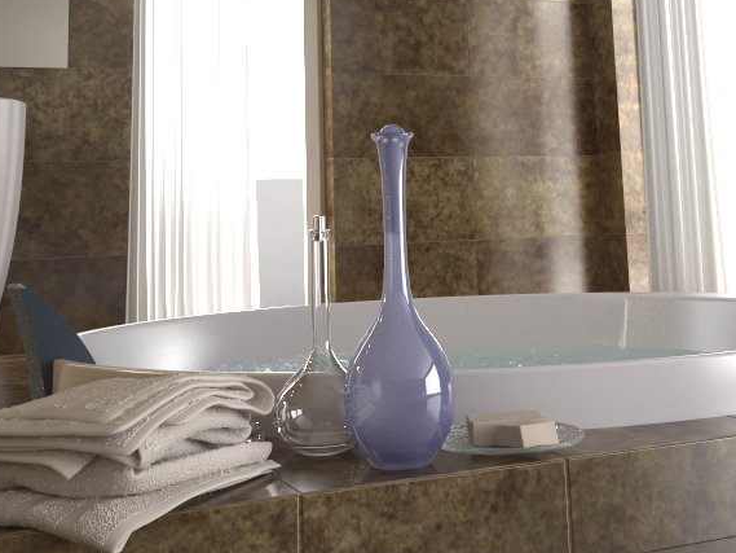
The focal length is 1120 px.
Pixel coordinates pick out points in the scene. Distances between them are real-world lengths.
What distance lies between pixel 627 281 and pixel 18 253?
2.49m

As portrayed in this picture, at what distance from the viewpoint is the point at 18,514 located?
48.2 inches

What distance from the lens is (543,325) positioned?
3227 mm

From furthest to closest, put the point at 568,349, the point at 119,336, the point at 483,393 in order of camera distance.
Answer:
1. the point at 568,349
2. the point at 119,336
3. the point at 483,393

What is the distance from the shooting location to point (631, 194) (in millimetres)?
4911

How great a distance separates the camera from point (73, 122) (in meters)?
4.32

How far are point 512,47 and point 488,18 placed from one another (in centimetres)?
17

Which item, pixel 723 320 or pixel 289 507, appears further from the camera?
pixel 723 320

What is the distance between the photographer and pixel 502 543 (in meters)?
1.39

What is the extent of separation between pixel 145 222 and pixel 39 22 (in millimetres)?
857

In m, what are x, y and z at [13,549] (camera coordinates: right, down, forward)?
(-0.35, 0.26, 1.22)

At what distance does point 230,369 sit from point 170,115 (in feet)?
5.84

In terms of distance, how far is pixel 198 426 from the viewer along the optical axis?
1289mm

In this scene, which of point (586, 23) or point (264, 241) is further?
point (264, 241)

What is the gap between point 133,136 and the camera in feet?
14.3

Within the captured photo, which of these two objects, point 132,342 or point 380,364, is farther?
point 132,342

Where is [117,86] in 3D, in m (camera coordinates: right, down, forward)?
(-0.97, -0.73, 4.37)

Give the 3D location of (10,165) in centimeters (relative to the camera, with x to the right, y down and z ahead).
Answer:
(-121, -39, 392)

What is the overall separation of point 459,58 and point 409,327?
3604 mm

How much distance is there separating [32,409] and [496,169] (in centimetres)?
378

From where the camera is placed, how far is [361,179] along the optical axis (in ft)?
15.4

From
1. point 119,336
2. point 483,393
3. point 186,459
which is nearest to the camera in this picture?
point 186,459

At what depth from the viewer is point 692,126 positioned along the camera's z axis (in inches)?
170
